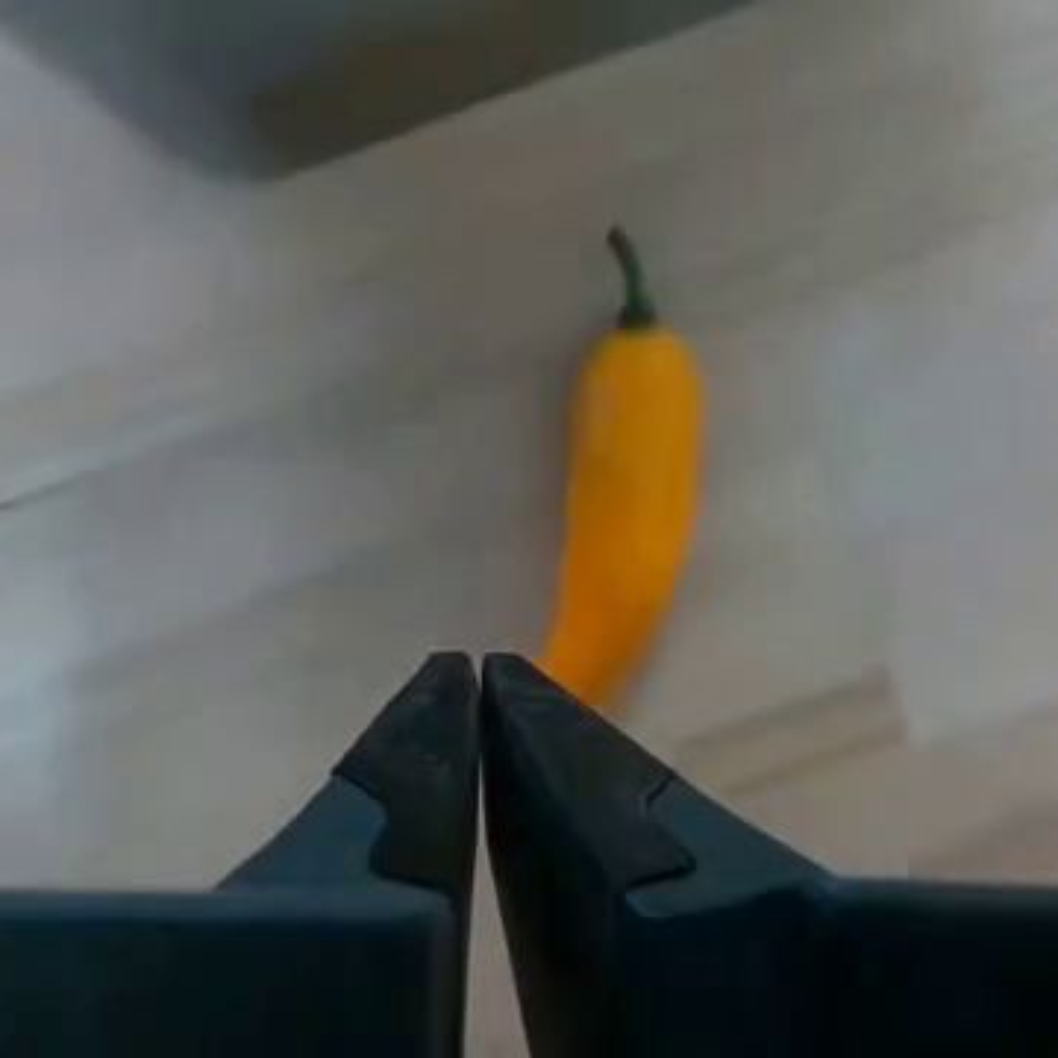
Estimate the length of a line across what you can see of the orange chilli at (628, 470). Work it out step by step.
Physical size ≈ 1.7 cm
Endpoints: (568, 463), (699, 479)
Size in pixels = sqrt((699 - 568)^2 + (479 - 463)^2) = 132 px
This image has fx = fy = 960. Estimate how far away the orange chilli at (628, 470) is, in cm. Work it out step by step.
Depth = focal length * physical size / size in pixels = 960 * 1.7 / 132 = 12.4 cm
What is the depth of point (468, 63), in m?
0.13
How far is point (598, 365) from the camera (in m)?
0.13
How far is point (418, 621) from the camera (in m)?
0.14
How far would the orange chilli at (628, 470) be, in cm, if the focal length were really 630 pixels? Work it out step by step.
Depth = focal length * physical size / size in pixels = 630 * 1.7 / 132 = 8.1 cm
